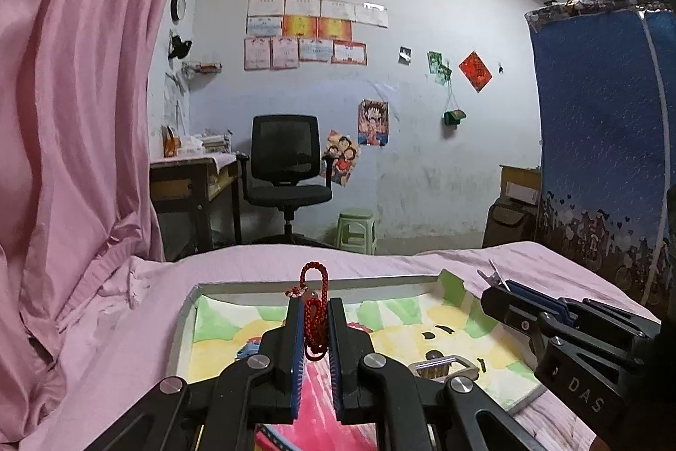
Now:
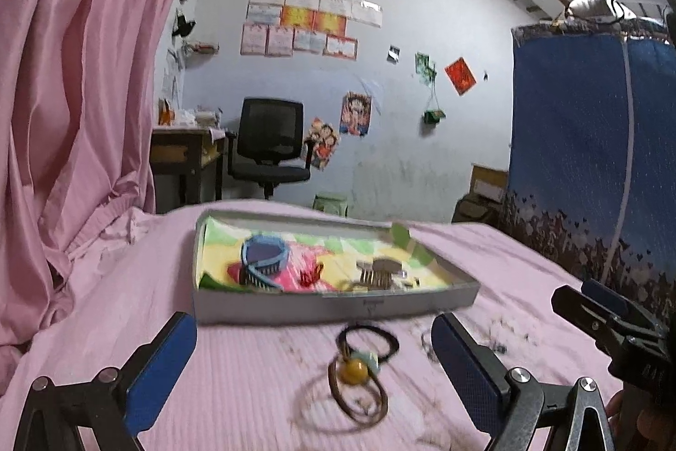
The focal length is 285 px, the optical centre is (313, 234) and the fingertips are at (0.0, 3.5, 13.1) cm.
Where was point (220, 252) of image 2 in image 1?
[215, 352]
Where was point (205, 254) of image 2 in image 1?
[195, 357]
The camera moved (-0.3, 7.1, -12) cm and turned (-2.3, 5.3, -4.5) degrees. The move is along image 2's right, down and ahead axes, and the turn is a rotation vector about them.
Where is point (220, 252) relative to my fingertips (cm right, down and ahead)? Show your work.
Same point in image 1: (215, 352)
Lens distortion: too large to triangulate
Estimated depth ≈ 35.1 cm
Right of the camera ≈ -12.0 cm
Down from the camera ≈ 2.3 cm
Offset = (right, down, depth) - fingertips = (-12.0, 2.3, 35.1) - (0.0, 3.5, 13.1) = (-12.0, -1.2, 22.0) cm
Between the fingers? no
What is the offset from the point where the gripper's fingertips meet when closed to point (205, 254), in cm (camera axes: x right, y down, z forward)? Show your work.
Same point in image 1: (195, 357)
Lens distortion: too large to triangulate
Estimated depth ≈ 33.5 cm
Right of the camera ≈ -13.4 cm
Down from the camera ≈ 2.4 cm
Offset = (right, down, depth) - fingertips = (-13.4, 2.4, 33.5) - (0.0, 3.5, 13.1) = (-13.4, -1.1, 20.4) cm
Between the fingers? no
